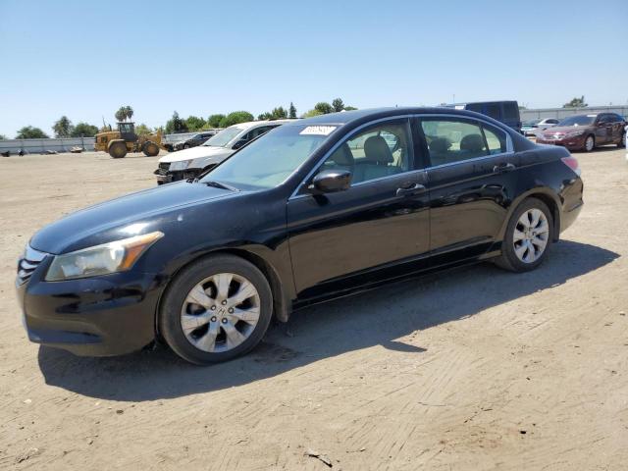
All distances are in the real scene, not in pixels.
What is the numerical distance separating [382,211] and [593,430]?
2027mm

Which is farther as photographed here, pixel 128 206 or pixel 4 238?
pixel 4 238

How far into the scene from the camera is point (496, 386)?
10.1 ft

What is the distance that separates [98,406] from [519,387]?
8.14ft

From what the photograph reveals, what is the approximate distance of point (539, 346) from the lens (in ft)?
11.6

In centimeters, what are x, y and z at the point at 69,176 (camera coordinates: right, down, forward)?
(-1027, -249, 2178)

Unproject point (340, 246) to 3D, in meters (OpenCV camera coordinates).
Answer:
(0.20, 0.08, 3.84)

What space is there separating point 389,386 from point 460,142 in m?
2.50

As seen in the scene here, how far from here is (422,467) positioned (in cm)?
240

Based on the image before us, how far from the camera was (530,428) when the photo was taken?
8.73 feet

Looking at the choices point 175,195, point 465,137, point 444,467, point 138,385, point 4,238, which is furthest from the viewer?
point 4,238

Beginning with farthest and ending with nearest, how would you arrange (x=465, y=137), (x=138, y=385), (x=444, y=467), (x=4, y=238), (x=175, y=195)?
(x=4, y=238) > (x=465, y=137) > (x=175, y=195) > (x=138, y=385) > (x=444, y=467)

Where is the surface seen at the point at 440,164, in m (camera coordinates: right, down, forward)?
(1.08, -0.61, 4.44)

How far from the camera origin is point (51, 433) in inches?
111

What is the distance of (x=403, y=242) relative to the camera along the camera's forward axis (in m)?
4.16

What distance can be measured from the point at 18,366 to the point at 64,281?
953mm

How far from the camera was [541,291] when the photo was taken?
179 inches

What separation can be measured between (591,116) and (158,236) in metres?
20.6

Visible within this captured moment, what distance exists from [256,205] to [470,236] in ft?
6.71

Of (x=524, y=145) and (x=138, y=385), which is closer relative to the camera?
(x=138, y=385)

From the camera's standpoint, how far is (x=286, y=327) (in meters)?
4.09

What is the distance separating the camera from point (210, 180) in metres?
4.45

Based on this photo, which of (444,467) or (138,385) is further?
(138,385)
